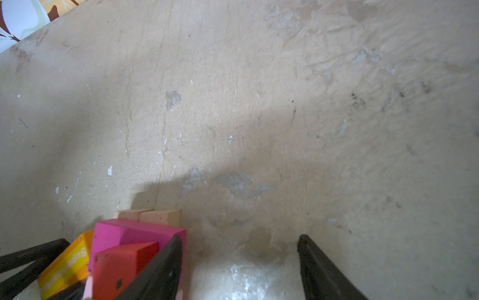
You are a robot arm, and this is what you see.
Checking: how far is the orange block at pixel (67, 270) from my camera right now in centimetres? Leave out the unit.
12.8
Going by the picture from the wrist, should the gripper shift up or shift down to point at the orange block at pixel (67, 270)?
down
Say whether the arm needs to shift left or right to align with the red block at pixel (120, 261).
left
How far does the orange block at pixel (67, 270) sit to either side of the jaws in centimetres?
12.9 left
